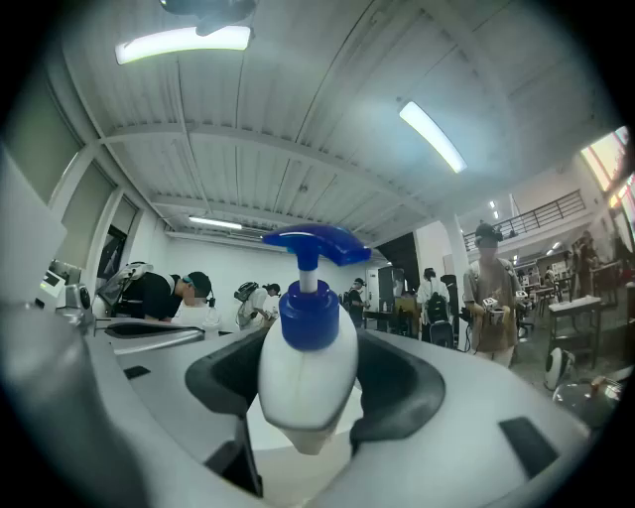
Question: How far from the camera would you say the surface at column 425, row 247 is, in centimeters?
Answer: approx. 295.2 centimeters

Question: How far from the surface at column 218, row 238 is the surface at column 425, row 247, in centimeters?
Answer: approx. 488.1 centimeters

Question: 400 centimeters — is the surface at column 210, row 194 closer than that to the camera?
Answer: yes

